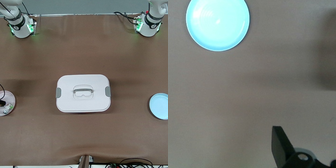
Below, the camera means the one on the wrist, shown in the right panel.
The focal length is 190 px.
The z-distance from the camera to the blue plate near 218,18 is twenty-two inches.
To line the gripper up with the blue plate near 218,18 in its own frame, it must move seven inches up.
